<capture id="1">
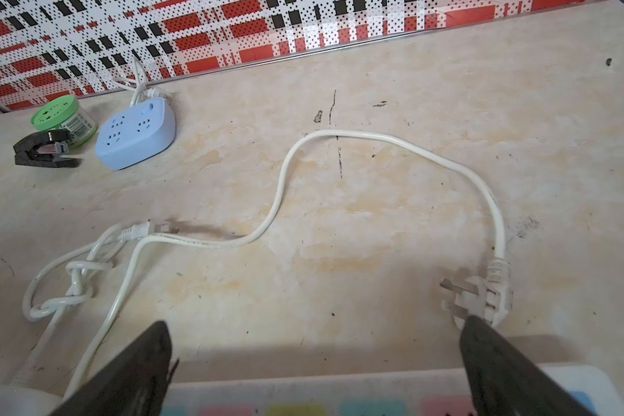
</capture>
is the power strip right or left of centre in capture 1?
Left.
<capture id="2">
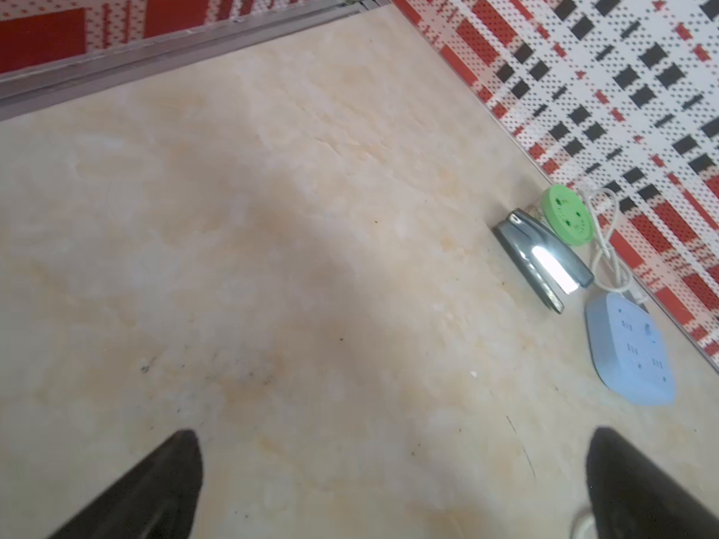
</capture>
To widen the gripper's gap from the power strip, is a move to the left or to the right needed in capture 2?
Left.
